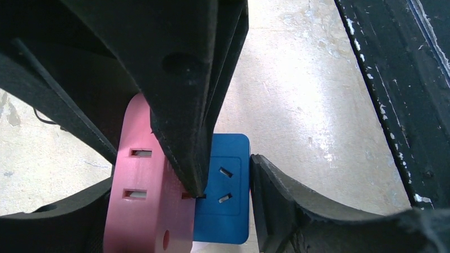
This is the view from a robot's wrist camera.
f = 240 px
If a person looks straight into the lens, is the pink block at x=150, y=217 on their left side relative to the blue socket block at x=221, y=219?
No.
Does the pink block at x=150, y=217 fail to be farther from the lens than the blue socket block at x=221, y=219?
Yes.
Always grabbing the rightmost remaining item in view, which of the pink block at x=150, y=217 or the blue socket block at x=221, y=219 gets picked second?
The pink block.
